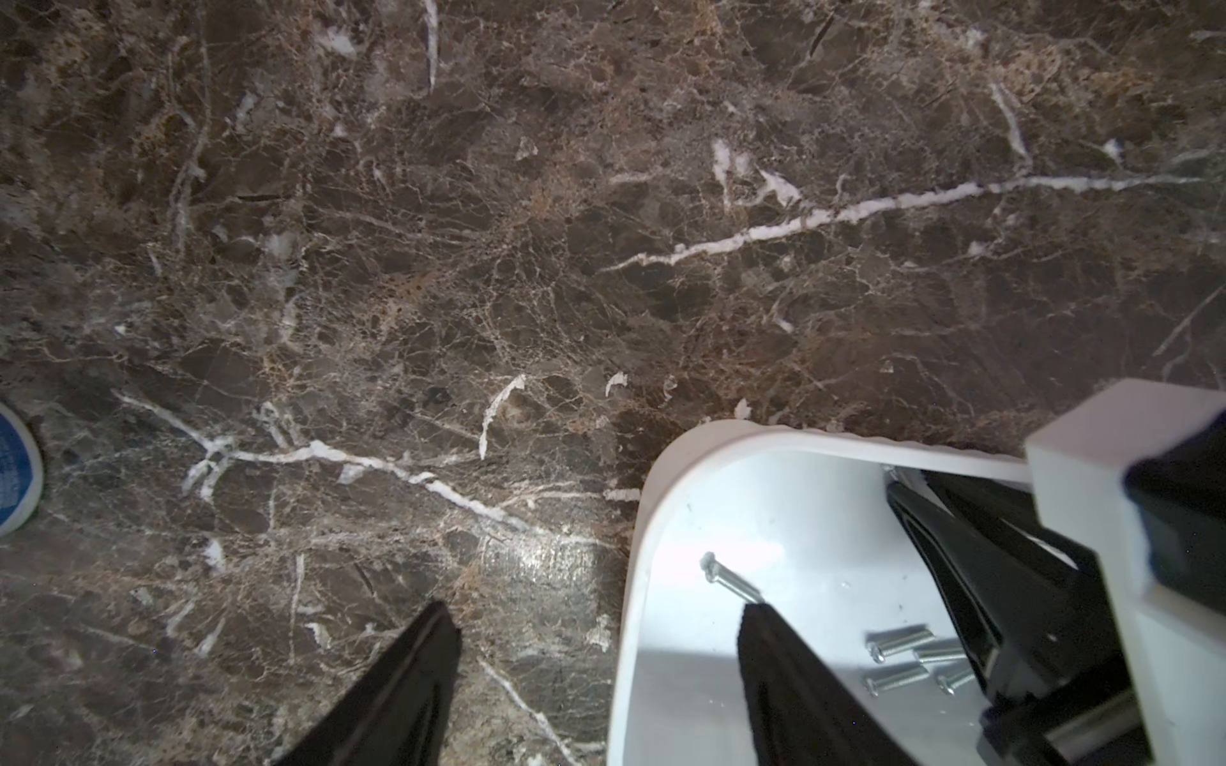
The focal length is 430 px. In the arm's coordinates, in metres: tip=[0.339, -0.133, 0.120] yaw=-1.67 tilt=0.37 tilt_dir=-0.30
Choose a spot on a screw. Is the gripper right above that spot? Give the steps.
Screw: at (917, 636)
Going straight down, the gripper lands at: (582, 471)
Error right in the picture ≈ 0.171 m
Error up in the picture ≈ -0.085 m
Picture right, in the arm's axes = (cos(yaw), sin(yaw)) = (cos(-1.67), sin(-1.67)) = (-0.099, -0.995)
Picture up, in the arm's axes = (-sin(yaw), cos(yaw)) = (0.995, -0.099)
Move = error right × picture right + error up × picture up = 0.171 × (-0.099, -0.995) + (-0.085) × (0.995, -0.099) = (-0.102, -0.162) m
Target = tip + move = (0.339, -0.133) + (-0.102, -0.162) = (0.237, -0.295) m
Length of the move = √((-0.102)² + (-0.162)²) = 0.191 m
Lined up (within 0.02 m)? 0.191 ≥ 0.02, so no
